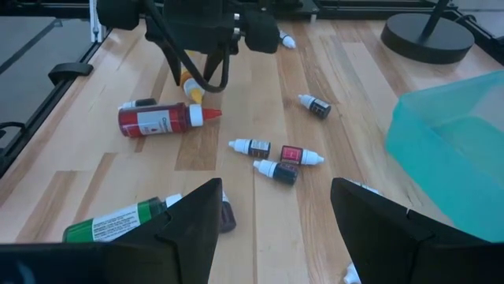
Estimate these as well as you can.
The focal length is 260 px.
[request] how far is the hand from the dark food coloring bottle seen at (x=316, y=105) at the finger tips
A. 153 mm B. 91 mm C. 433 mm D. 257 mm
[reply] D.
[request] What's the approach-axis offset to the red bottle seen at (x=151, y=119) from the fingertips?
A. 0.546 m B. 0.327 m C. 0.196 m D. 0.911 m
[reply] C.
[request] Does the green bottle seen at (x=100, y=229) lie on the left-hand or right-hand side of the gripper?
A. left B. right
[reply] A.
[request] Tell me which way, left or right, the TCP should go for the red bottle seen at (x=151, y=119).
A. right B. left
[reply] B.
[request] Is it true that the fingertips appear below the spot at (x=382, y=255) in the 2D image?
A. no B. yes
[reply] A.
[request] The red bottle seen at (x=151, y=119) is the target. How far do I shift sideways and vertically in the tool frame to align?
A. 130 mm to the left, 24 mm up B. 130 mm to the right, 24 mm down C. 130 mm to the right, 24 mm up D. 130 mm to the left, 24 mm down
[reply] D.
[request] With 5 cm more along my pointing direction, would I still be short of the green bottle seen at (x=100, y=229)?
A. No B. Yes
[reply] B.
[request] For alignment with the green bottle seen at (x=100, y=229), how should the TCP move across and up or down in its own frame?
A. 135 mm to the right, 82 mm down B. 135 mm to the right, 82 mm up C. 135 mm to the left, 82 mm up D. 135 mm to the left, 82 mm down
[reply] D.
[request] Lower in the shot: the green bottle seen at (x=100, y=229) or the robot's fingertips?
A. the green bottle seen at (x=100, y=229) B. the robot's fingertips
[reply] A.
